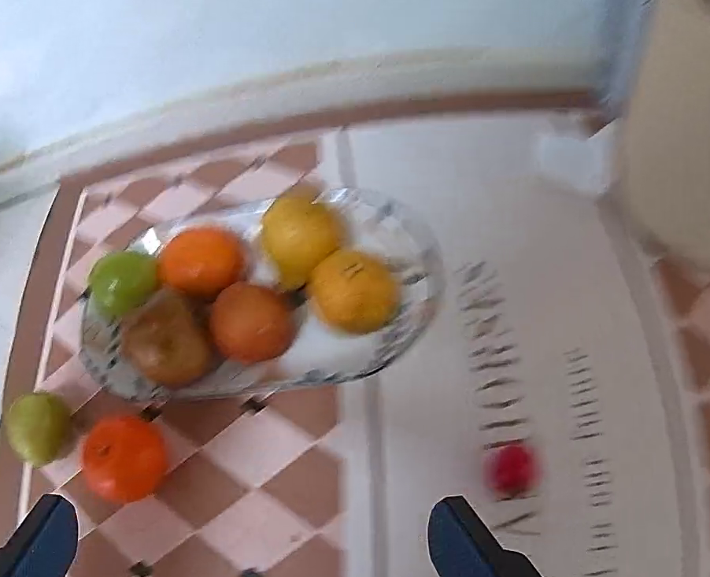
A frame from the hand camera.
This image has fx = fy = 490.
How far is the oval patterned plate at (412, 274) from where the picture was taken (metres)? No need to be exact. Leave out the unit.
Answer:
0.35
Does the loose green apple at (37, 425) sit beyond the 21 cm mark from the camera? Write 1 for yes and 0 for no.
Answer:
1
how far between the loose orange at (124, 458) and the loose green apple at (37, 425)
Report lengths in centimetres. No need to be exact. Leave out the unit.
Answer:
9
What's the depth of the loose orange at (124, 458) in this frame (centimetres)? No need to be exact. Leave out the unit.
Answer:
27
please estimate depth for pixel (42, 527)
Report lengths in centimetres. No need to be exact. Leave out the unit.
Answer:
8
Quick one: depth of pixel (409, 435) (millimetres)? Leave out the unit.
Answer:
309
